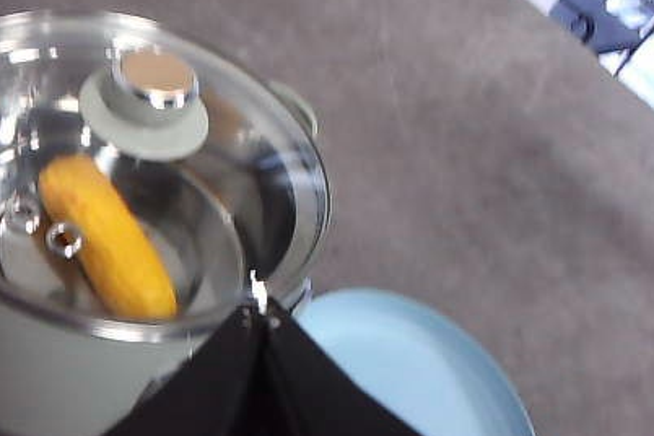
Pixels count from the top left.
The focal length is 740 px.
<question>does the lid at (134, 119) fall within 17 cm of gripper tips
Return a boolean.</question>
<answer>False</answer>
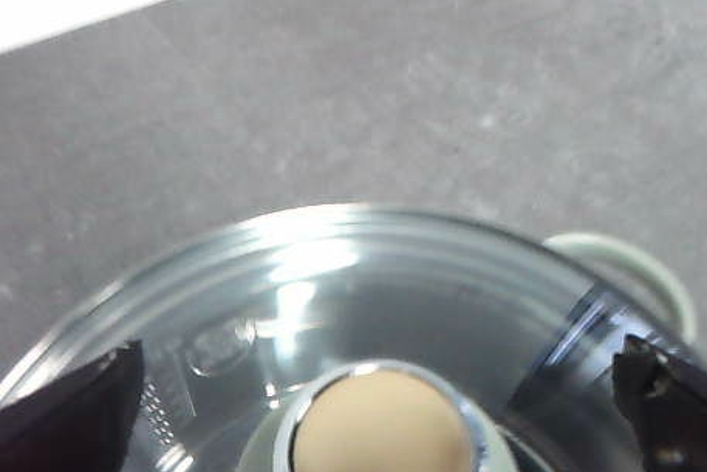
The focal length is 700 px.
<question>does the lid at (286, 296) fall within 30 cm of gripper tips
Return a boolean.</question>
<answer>True</answer>
